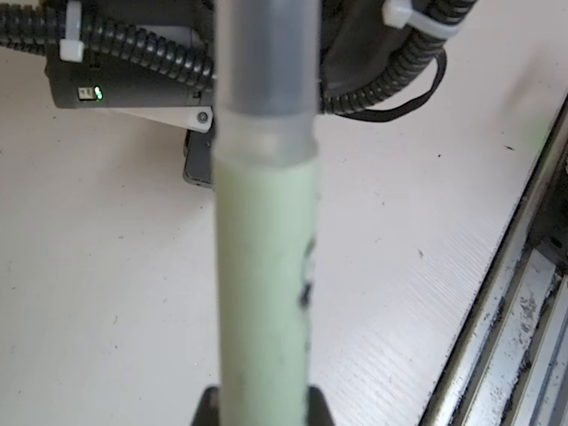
Can you tell me whether the point at (94, 98) or the point at (564, 382) is closer to the camera? Answer in a sentence.

When the point at (94, 98) and the point at (564, 382) are compared by distance to the camera, the closer is the point at (94, 98).

Is the point at (561, 314) less than 1 meter away from where the picture was taken?

yes

Distance from camera to the point at (372, 325) minus distance to the point at (375, 96): what is it? Answer in a sentence.

Seen from the camera, the point at (372, 325) lies further off than the point at (375, 96) by about 0.211 meters.

Camera-to-point at (187, 368) range? Answer in a sentence.

The depth of the point at (187, 368) is 0.326 meters.

Give me the depth of the point at (43, 251). Answer in a sentence.

Measured from the camera, the point at (43, 251) is 0.321 meters away.

